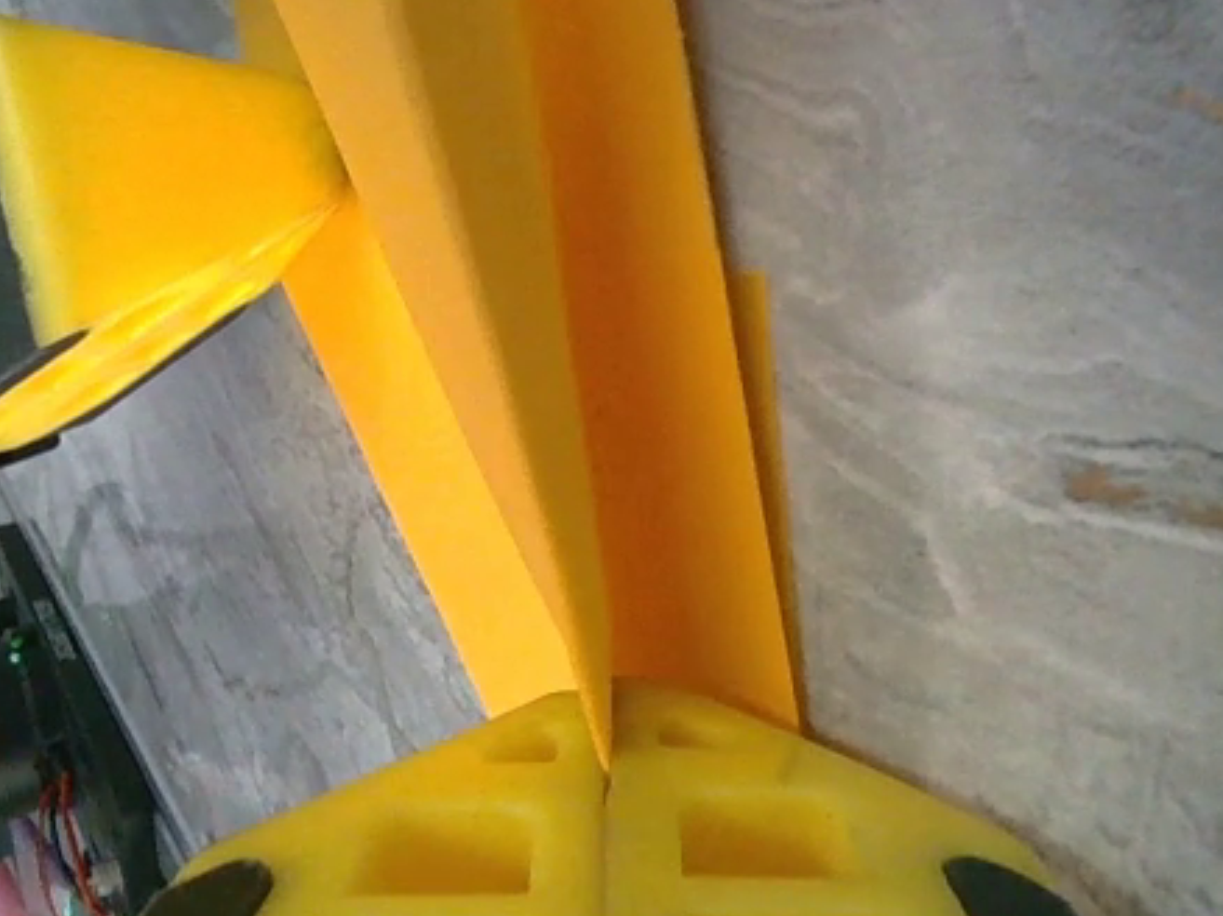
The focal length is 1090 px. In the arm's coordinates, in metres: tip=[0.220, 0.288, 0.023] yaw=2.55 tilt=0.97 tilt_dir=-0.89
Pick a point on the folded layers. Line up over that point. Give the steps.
Folded layers: pixel (537, 160)
Going straight down, the gripper lands at: (685, 708)
Error right in the image ≈ -0.005 m
Error up in the image ≈ 0.049 m
Image right, in the arm's axes = (cos(yaw), sin(yaw)) = (cos(2.55), sin(2.55)) = (-0.830, 0.558)
Image up, in the arm's axes = (-sin(yaw), cos(yaw)) = (-0.558, -0.830)
Move = error right × image right + error up × image up = -0.005 × (-0.830, 0.558) + 0.049 × (-0.558, -0.830) = (-0.023, -0.043) m
Goal = tip + move = (0.220, 0.288) + (-0.023, -0.043) = (0.197, 0.245) m
Length of the move = √((-0.023)² + (-0.043)²) = 0.049 m
Lined up to begin with (within 0.02 m)? 0.049 ≥ 0.02, so no
